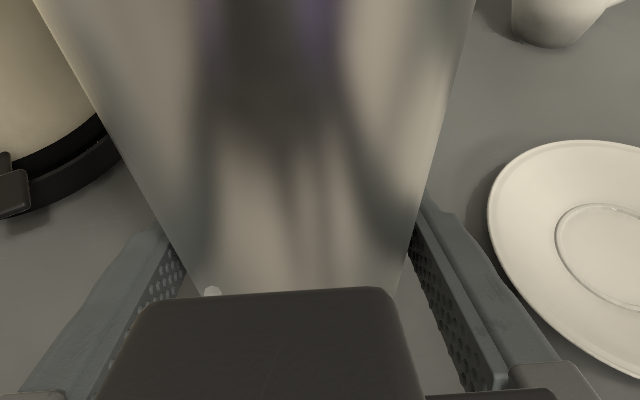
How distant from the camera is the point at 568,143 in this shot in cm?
25.7

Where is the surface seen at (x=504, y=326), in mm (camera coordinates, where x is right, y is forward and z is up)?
(38, 85, -26)

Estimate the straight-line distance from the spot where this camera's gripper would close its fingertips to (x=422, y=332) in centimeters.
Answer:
9.8

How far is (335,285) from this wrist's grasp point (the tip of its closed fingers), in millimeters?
75

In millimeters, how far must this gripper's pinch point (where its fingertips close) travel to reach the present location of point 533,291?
124

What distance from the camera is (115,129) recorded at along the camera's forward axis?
68mm

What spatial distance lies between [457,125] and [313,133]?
265mm

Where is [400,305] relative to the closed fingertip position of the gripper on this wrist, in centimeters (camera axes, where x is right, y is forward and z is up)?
(5.1, 4.6, -5.7)

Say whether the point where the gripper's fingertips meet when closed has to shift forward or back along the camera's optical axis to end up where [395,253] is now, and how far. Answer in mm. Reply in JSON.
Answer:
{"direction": "back", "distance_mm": 62}

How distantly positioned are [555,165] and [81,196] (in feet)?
0.98

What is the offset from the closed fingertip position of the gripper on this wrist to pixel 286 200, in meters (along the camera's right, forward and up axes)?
(0.003, -0.099, -0.002)

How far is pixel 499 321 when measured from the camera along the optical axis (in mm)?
87

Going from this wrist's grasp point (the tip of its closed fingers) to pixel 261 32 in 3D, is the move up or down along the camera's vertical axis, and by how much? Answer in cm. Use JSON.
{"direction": "up", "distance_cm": 1.7}

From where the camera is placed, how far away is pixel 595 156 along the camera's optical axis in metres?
0.25

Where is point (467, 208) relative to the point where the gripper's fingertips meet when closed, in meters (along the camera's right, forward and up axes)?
(0.100, 0.084, -0.007)

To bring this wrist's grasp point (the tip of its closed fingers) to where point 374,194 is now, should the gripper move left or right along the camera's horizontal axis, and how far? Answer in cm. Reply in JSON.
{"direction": "right", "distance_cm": 1.9}

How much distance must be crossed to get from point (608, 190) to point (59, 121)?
1.092 ft

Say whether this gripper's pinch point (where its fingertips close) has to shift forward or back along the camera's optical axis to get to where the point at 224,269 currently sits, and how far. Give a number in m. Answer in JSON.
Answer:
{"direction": "back", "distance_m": 0.077}

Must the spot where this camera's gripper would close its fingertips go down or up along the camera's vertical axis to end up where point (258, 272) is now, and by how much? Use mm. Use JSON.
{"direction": "down", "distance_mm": 17}

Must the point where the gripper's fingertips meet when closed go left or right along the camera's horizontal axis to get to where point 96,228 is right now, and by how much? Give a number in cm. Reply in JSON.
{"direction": "left", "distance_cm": 12.7}
